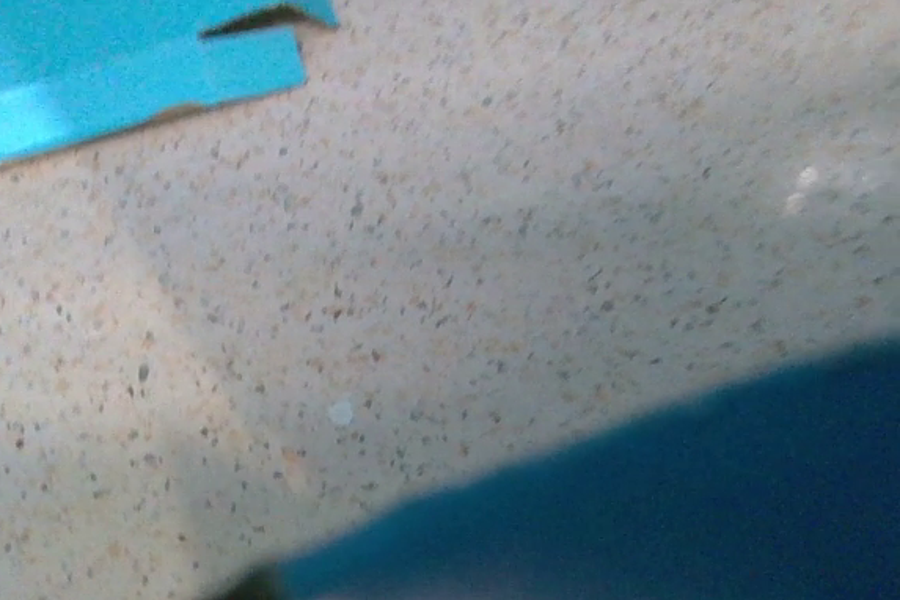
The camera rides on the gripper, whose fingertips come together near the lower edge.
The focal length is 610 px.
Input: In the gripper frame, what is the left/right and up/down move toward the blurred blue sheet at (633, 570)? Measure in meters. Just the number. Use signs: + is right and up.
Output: 0.058, -0.043
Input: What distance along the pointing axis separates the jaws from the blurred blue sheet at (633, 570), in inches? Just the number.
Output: 1.9
